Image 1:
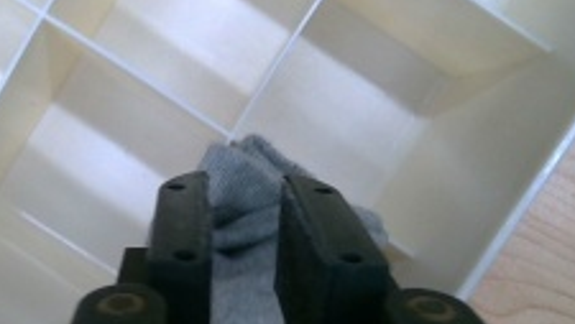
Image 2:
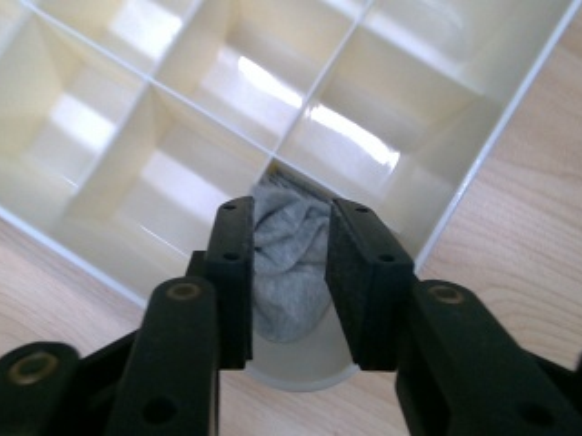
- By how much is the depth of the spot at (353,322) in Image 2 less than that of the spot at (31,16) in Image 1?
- 9.6 centimetres
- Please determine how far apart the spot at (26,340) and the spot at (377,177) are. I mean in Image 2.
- 19.6 centimetres
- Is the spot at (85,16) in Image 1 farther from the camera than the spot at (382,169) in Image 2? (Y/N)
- N
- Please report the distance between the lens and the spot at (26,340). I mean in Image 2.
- 18.9 centimetres
